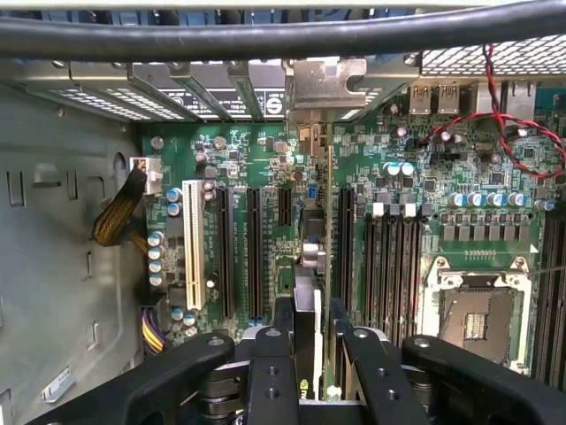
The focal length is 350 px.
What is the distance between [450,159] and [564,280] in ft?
0.39

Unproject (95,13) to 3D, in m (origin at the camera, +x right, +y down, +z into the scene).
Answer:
(-0.057, -0.062, 0.104)

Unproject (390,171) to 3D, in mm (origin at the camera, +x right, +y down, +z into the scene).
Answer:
(70, -29, 226)

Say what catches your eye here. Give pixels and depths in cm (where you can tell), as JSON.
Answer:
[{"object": "green motherboard", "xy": [266, 178], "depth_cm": 23.6}, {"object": "open CPU socket", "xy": [482, 305], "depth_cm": 24.4}, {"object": "gpu", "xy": [329, 213]}]

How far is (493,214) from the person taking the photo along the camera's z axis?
237 millimetres

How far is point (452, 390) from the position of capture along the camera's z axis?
0.301 ft

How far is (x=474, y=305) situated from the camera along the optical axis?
0.24m

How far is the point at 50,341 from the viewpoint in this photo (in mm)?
153

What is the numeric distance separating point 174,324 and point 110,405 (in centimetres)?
17.3

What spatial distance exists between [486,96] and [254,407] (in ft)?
0.69

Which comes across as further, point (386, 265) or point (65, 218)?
point (386, 265)

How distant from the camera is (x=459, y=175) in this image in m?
0.23

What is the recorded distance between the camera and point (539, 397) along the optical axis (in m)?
0.07

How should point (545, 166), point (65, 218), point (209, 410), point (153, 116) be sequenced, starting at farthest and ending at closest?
1. point (545, 166)
2. point (153, 116)
3. point (65, 218)
4. point (209, 410)

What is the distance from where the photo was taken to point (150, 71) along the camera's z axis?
124 mm

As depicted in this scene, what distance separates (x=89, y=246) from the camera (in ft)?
0.61

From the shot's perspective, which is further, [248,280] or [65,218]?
[248,280]

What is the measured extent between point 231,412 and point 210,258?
0.15m
